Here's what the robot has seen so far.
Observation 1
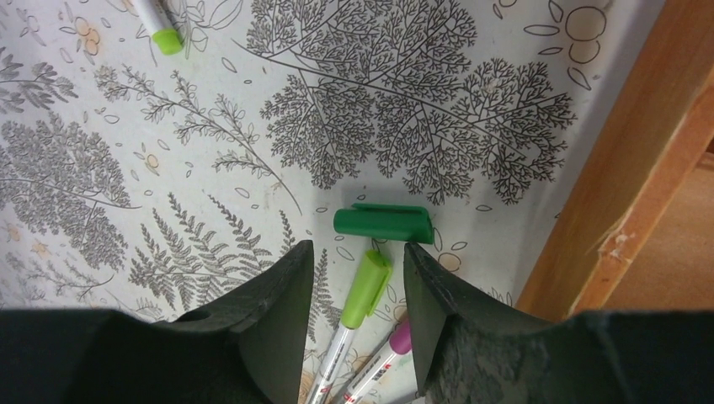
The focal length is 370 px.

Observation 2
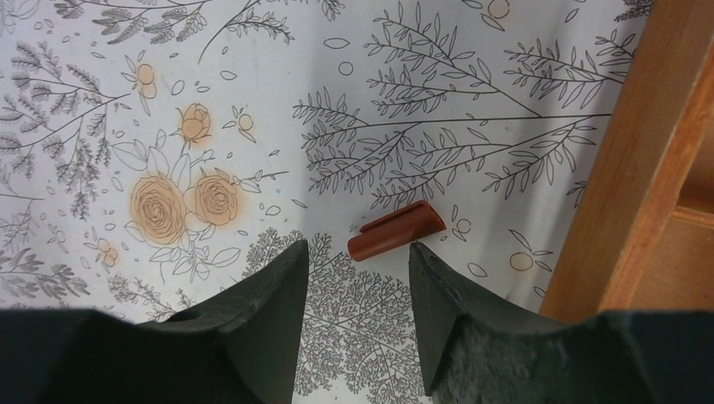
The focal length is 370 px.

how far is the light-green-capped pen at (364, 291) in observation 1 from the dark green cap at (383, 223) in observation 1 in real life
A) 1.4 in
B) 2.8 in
A) 1.4 in
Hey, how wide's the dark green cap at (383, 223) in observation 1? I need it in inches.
0.6 in
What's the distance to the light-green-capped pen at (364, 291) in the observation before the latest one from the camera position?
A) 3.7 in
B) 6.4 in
B) 6.4 in
